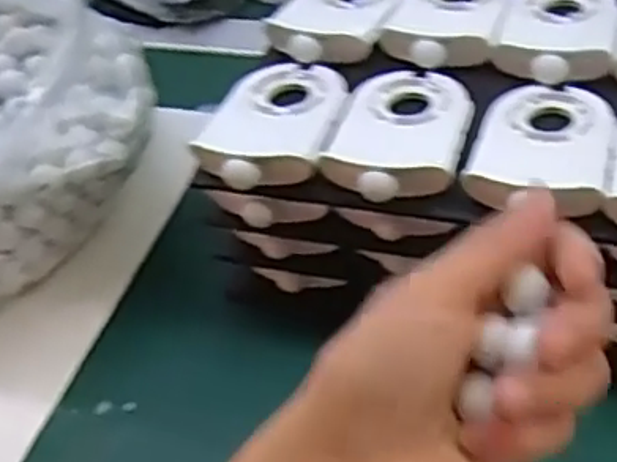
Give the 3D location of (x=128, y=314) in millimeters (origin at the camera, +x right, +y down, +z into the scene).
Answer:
(-95, 44, 483)

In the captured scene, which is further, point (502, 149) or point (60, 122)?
point (60, 122)

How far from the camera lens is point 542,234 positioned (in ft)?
0.945

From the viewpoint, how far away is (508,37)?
43.3cm

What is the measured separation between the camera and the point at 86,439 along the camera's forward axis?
1.416 feet

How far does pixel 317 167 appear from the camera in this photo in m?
0.397

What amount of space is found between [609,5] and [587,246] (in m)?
0.217

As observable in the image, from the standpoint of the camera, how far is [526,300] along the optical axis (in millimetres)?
286

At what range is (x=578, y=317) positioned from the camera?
10.71 inches

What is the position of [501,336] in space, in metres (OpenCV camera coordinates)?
(0.062, 0.034, 0.279)

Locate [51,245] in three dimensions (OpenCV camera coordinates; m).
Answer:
(-0.132, 0.007, 0.474)

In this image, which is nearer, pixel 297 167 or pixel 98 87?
pixel 297 167

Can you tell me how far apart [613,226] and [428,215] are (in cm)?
7.8

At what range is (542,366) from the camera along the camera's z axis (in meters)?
0.266

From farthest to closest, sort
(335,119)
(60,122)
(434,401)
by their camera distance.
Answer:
(60,122) > (335,119) > (434,401)

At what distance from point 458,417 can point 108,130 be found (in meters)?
0.253

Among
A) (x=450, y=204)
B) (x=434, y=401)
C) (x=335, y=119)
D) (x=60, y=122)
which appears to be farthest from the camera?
(x=60, y=122)

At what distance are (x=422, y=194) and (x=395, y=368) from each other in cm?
12.8

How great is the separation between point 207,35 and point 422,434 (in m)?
0.479

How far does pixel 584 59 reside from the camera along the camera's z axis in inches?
16.14

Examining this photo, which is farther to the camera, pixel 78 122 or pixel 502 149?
pixel 78 122

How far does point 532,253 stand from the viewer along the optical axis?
28.7 cm

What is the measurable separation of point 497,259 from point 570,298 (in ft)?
0.086
